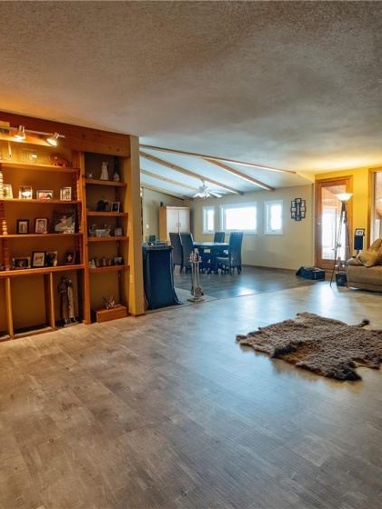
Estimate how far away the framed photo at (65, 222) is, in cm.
392.2
